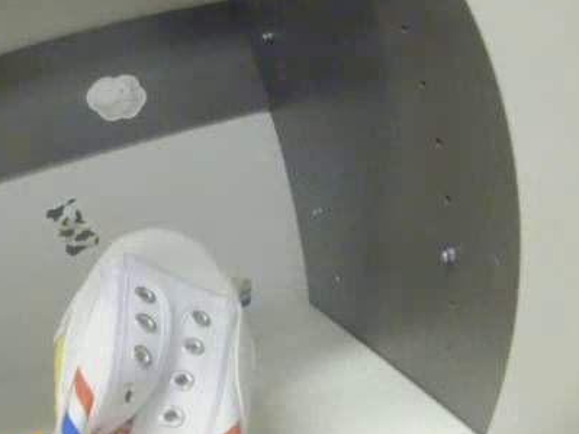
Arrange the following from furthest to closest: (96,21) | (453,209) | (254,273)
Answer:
(254,273) → (96,21) → (453,209)

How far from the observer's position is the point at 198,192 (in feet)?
1.083

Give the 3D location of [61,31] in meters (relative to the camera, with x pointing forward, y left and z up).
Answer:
(0.274, 0.142, 0.150)

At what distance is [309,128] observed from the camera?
0.315 meters

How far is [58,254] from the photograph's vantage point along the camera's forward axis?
0.969 ft

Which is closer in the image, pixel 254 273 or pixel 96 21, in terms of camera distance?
pixel 96 21

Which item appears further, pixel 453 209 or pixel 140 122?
pixel 140 122

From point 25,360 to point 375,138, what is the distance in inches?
11.85

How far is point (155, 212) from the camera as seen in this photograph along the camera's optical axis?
32.0 cm

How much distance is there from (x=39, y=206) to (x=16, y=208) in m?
0.017

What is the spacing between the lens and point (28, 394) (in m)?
0.273

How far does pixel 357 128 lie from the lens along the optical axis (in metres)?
0.278

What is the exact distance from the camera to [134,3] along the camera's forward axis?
29.2 centimetres

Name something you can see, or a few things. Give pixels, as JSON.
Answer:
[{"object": "shoe", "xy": [163, 360]}]

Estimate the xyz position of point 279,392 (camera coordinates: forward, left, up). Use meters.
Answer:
(0.261, -0.002, -0.114)

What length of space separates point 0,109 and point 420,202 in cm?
27.2

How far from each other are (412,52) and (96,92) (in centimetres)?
20.8

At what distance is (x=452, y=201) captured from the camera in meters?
0.228
